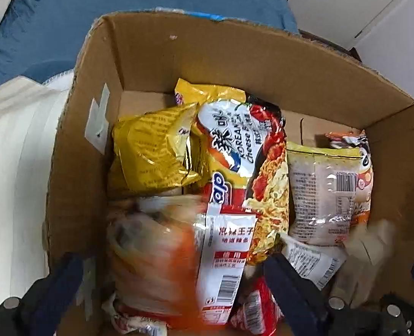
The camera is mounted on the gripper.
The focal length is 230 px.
extra camera distance pixel (x=215, y=119) compared to the cardboard box seen at (x=246, y=50)	27 millimeters
real distance pixel (x=215, y=119) to the cheese noodle pack seen at (x=250, y=156)	40 millimeters
the yellow bag seen at (x=151, y=145) depth from viewpoint	165 millimeters
camera-to-cheese noodle pack seen at (x=250, y=156) distance	180 millimeters
farther one between the blurred orange packet seen at (x=154, y=252) and pixel (x=54, y=171)	the blurred orange packet seen at (x=154, y=252)
viewer distance to pixel (x=32, y=242)	148 millimeters
